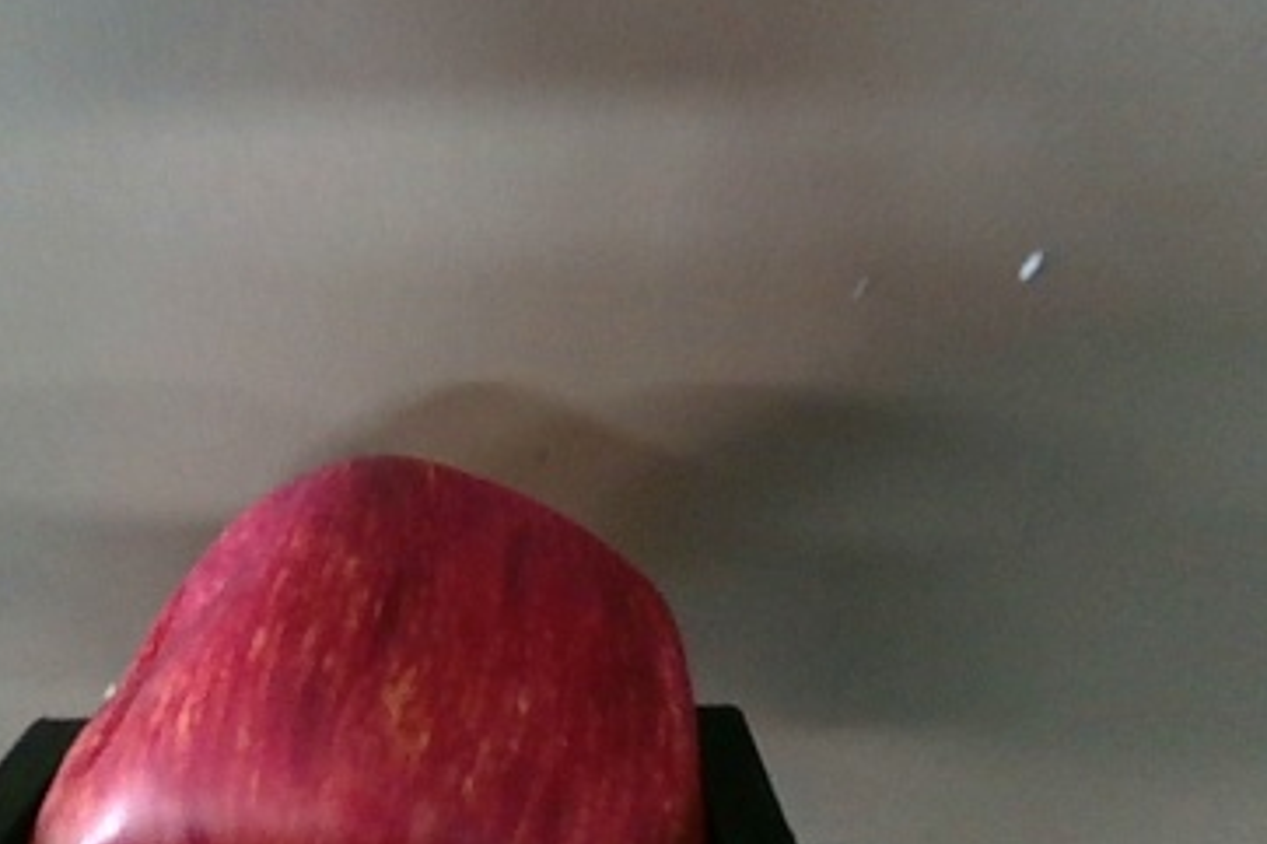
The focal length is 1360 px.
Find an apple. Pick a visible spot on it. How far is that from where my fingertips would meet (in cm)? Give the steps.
Where the fingertips would meet: at (387, 770), depth ~ 16.4 cm
Apple: at (372, 828), depth ~ 11.1 cm
Forward = object depth - fingertip depth = 11.1 - 16.4 = -5.3 cm
Right of the fingertips ~ 0.2 cm
Down from the fingertips ~ -1.5 cm
Total distance = sqrt(forward**2 + right**2 + down**2) = sqrt((-5.3)**2 + 0.2**2 + (-1.5)**2) = 5.5 cm
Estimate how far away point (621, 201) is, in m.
0.164
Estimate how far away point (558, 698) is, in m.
0.126
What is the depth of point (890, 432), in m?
0.171
